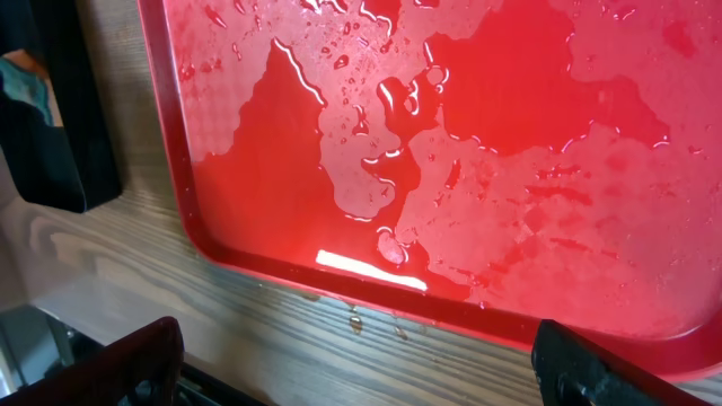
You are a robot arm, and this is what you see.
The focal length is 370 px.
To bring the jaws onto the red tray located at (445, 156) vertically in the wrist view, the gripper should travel 0.3 centimeters up.
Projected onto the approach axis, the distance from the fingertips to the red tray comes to 14.5 centimeters.
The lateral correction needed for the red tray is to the right.
